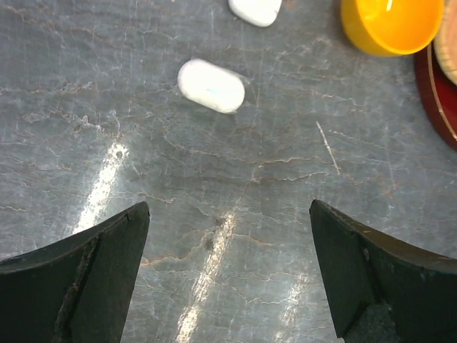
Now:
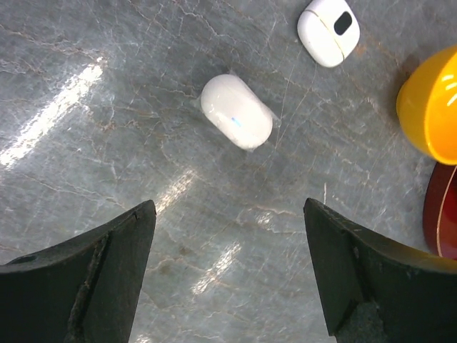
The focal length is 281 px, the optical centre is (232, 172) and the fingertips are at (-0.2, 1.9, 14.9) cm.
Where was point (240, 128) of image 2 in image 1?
[217, 94]
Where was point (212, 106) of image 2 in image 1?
[187, 85]
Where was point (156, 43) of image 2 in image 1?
[131, 61]
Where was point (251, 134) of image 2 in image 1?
[228, 96]
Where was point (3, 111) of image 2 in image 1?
[43, 149]
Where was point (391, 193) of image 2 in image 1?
[385, 110]
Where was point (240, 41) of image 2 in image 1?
[192, 35]
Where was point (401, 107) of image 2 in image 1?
[348, 33]
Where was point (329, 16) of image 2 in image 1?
out of view
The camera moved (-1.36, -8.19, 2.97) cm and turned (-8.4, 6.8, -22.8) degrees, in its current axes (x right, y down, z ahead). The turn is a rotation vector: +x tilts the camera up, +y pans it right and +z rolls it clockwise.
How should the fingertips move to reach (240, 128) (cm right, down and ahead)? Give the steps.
In image 1: (217, 94)
Lens distortion: small
Without the rotation = (217, 94) rotated by (8.4, -6.8, 22.8) degrees = (224, 41)
Disparity in y = 41 - 128 = -87 px
Pixels from centre = 41 - 172 = -131 px
Depth = (focal length · move down - pixels from centre · move ahead) / disparity = (281 · (-8.19) - (-131) · 2.97) / (-87) = (-2301.39 - (-389.07)) / (-87) = -1912.32 / (-87) = 22.0 cm
Right of the camera = (x - centre x) · depth / focal length = (240 - 232) · 22.0 / 281 = 0.6 cm
Down from the camera = (y - centre y) · depth / focal length = (128 - 172) · 22.0 / 281 = -3.4 cm
Offset = (right, down, depth) - fingertips = (0.6, -3.4, 22.0) - (-0.2, 1.9, 14.9) = (0.8, -5.3, 7.1) cm
Between the fingers? no
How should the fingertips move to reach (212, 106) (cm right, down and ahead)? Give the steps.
In image 1: (187, 85)
Lens distortion: small
Without the rotation = (187, 85) rotated by (8.4, -6.8, 22.8) degrees = (198, 17)
Disparity in y = 17 - 106 = -89 px
Pixels from centre = 17 - 172 = -155 px
Depth = (focal length · move down - pixels from centre · move ahead) / disparity = (281 · (-8.19) - (-155) · 2.97) / (-89) = (-2301.39 - (-460.35)) / (-89) = -1841.04 / (-89) = 20.7 cm
Right of the camera = (x - centre x) · depth / focal length = (212 - 232) · 20.7 / 281 = -1.5 cm
Down from the camera = (y - centre y) · depth / focal length = (106 - 172) · 20.7 / 281 = -4.9 cm
Offset = (right, down, depth) - fingertips = (-1.5, -4.9, 20.7) - (-0.2, 1.9, 14.9) = (-1.3, -6.8, 5.8) cm
Between the fingers? no
